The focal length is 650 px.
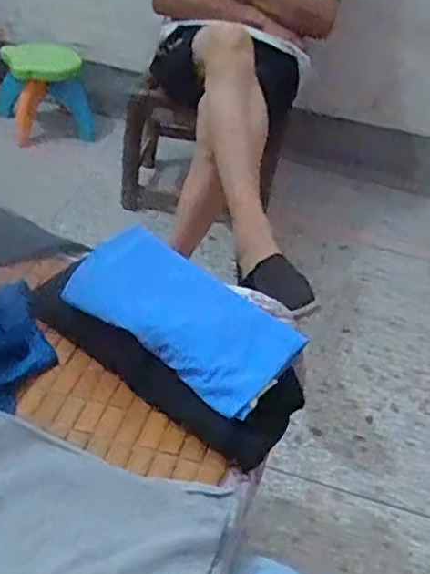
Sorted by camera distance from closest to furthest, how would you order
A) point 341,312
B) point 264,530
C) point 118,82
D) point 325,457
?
point 264,530
point 325,457
point 341,312
point 118,82

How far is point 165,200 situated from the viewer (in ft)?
5.814

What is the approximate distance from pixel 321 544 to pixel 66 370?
61.4 centimetres

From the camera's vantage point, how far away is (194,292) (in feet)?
2.316

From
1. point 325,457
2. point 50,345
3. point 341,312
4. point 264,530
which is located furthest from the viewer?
point 341,312

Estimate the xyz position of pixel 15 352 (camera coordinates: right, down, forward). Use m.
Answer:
(-0.211, 0.069, 0.672)

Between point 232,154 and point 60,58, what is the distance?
3.172 ft

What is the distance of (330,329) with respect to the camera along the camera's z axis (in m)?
1.544

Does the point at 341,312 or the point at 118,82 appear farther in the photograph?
the point at 118,82

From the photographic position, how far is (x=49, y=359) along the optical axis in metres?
0.686

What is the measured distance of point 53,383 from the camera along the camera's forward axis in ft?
2.175

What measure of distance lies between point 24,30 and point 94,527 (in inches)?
75.99

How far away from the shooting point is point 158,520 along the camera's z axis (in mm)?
527

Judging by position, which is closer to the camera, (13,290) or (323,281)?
(13,290)

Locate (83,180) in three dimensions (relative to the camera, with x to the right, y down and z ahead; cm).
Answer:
(-36.7, -29.5, 181.1)

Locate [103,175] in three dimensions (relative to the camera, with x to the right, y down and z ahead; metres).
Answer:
(-0.306, -0.305, 1.783)

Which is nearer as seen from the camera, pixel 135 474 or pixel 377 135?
pixel 135 474

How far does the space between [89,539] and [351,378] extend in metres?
0.980

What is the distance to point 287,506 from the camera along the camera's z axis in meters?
1.110

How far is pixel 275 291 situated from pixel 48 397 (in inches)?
23.08

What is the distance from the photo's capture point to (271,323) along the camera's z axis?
0.708m

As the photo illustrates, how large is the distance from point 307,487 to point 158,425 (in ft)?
1.996

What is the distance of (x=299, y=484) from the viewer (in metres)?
1.153
